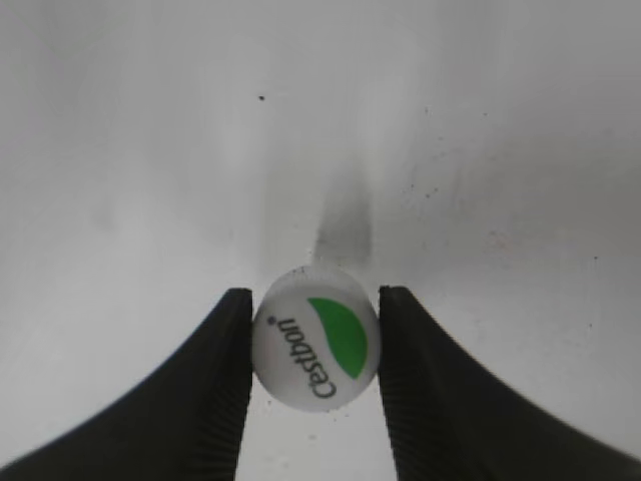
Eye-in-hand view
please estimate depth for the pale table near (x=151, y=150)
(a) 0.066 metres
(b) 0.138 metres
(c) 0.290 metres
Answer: (b)
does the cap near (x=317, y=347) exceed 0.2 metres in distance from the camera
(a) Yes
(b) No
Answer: (b)
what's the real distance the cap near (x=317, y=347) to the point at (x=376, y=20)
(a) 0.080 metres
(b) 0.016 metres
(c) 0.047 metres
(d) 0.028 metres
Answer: (a)
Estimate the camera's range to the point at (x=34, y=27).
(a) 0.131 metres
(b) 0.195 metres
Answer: (a)
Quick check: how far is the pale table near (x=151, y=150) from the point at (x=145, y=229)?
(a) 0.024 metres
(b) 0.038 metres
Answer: (a)
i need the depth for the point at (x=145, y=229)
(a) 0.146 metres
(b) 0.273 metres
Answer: (a)
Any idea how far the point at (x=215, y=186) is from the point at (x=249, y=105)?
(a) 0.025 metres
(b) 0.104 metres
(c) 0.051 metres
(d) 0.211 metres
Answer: (a)
